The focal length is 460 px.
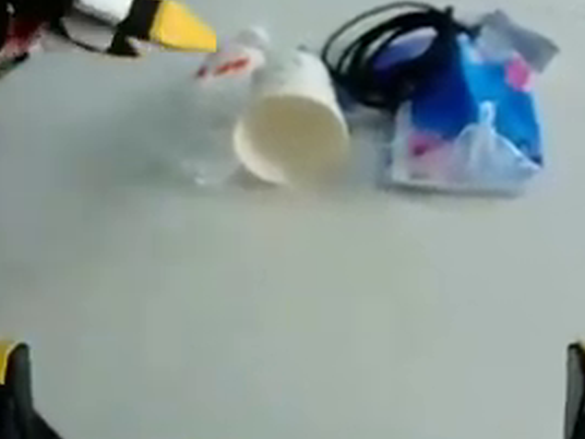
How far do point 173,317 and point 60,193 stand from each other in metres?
0.17

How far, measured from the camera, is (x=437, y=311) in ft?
0.74

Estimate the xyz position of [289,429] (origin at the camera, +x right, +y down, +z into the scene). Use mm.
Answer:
(-2, 98, 199)

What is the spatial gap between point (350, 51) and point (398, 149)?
0.13 meters

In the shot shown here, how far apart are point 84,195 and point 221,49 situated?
160 millimetres

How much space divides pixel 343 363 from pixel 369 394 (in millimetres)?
21

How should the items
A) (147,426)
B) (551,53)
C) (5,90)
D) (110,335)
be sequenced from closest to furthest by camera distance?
(147,426)
(110,335)
(551,53)
(5,90)

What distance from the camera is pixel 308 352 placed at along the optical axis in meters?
0.23

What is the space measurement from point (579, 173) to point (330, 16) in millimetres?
330

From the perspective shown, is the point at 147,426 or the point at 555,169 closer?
the point at 147,426

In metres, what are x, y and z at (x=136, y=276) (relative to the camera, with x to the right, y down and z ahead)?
(-0.096, 0.037, 0.276)

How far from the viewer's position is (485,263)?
0.24 m

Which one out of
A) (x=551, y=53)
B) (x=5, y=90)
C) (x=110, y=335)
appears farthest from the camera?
(x=5, y=90)

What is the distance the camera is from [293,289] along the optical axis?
0.25 metres

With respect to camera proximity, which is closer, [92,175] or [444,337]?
[444,337]

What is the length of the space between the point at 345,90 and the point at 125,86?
9.62 inches

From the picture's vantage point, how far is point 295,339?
9.12 inches

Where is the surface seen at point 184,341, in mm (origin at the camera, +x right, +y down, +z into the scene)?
(-58, 67, 240)

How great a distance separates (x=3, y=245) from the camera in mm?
313

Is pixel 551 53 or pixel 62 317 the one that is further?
pixel 551 53

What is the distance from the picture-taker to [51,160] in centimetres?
38.1

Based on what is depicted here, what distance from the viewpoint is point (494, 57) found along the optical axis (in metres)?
0.33

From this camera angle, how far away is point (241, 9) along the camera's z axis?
539 mm
